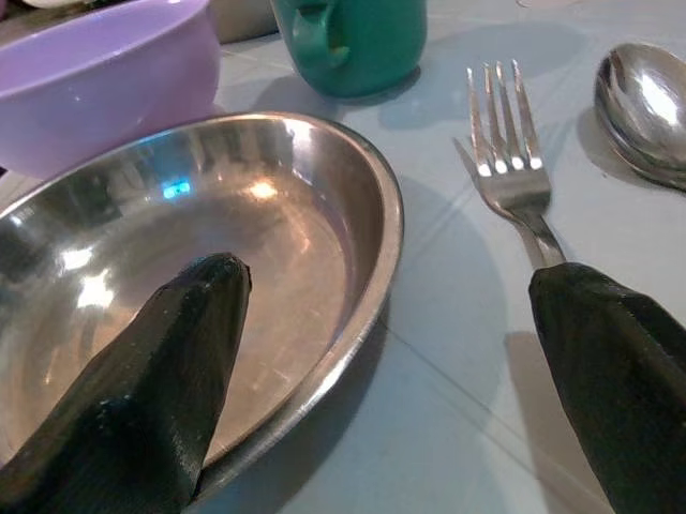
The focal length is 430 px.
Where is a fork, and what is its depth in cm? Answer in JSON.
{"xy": [512, 184], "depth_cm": 15.4}
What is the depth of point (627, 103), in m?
0.156
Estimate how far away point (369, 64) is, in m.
0.211
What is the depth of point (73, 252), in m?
0.173
